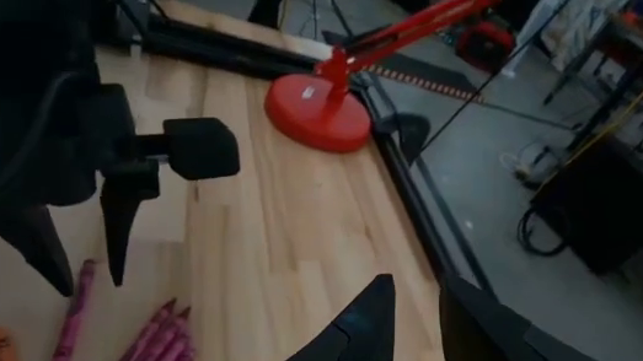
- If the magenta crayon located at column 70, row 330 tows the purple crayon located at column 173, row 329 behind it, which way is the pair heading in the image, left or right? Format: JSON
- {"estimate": "left"}
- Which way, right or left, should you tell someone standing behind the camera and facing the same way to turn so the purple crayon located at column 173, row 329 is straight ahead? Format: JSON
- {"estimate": "left"}
